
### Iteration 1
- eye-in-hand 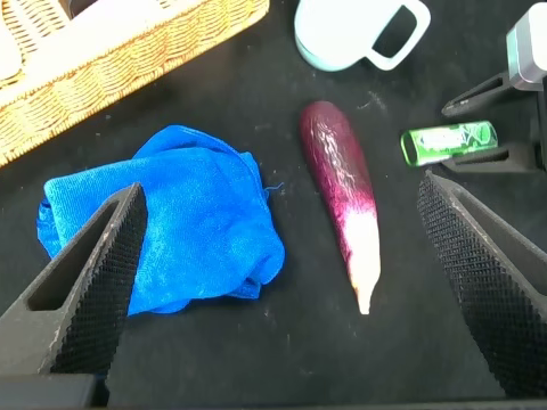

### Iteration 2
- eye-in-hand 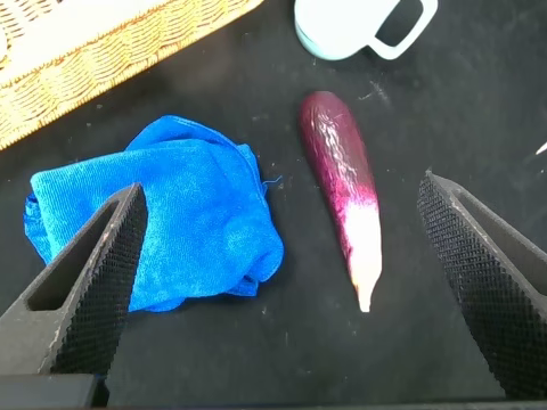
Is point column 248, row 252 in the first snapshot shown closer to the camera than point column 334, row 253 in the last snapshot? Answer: yes
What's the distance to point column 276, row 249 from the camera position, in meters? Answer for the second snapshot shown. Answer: 0.245
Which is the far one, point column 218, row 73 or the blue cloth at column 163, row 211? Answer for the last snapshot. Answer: point column 218, row 73
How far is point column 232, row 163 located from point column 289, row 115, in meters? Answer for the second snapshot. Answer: 0.079
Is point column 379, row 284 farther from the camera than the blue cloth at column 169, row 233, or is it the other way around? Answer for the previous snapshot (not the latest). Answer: point column 379, row 284
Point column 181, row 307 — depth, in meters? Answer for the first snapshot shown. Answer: 0.266
